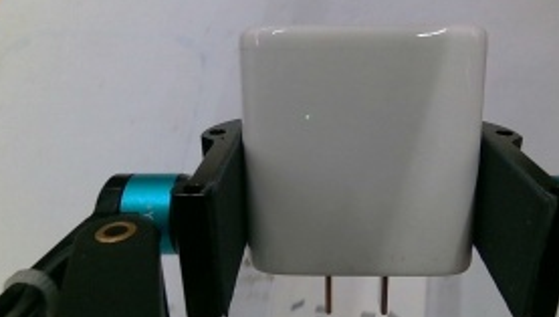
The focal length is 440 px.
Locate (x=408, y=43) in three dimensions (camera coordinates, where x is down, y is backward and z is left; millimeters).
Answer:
(-23, -85, -26)

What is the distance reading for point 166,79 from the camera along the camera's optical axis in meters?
0.364

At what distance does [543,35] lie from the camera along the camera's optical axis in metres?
0.315

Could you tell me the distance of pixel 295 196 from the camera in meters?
0.094

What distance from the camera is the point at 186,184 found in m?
0.080

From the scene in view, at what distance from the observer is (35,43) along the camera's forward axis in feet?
1.317

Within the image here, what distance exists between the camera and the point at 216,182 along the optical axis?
3.11 inches

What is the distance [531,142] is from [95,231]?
297mm

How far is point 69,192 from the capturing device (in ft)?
1.126

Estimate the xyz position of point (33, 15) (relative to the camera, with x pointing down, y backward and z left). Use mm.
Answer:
(-131, -414, 223)

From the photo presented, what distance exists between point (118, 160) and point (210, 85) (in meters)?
0.091

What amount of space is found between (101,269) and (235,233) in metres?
0.031

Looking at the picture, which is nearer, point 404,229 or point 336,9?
point 404,229

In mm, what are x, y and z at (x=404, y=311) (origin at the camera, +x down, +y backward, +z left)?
(86, -241, -70)

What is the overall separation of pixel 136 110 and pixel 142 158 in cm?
4.3

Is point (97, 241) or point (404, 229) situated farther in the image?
point (404, 229)

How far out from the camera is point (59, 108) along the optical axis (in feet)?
1.225

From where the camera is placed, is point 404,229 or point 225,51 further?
point 225,51

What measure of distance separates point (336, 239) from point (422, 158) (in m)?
0.026

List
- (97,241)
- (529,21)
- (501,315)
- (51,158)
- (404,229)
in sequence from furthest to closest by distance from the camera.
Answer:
1. (51,158)
2. (529,21)
3. (501,315)
4. (404,229)
5. (97,241)

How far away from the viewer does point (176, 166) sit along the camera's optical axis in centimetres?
33.4

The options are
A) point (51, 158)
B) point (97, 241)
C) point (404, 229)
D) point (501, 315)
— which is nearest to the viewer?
point (97, 241)
